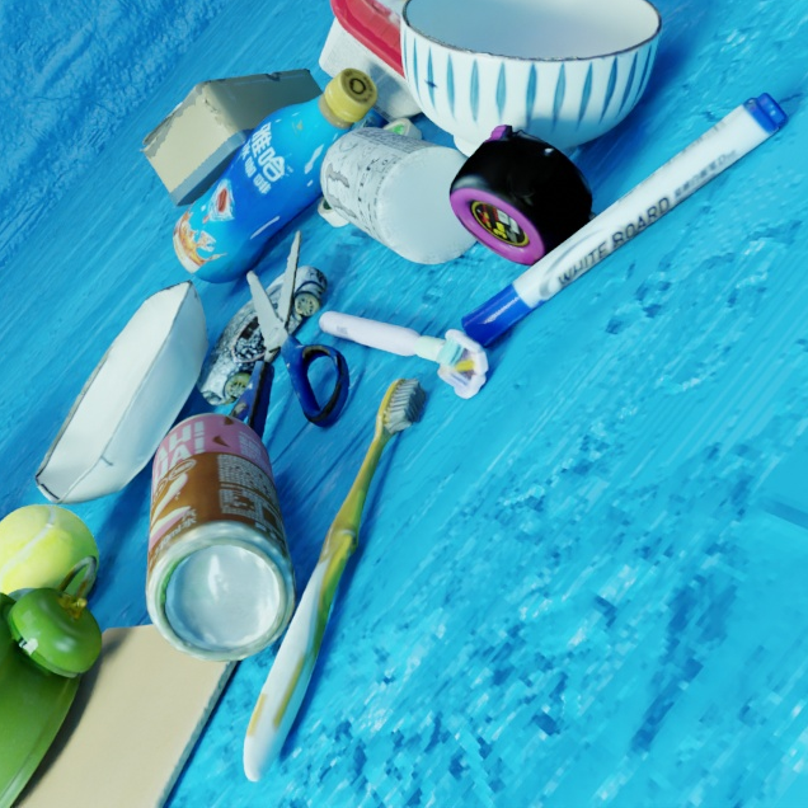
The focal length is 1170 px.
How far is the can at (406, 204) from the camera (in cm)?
63.3
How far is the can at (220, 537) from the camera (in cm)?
50.4
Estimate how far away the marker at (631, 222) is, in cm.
45.7
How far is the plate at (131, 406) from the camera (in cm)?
78.6
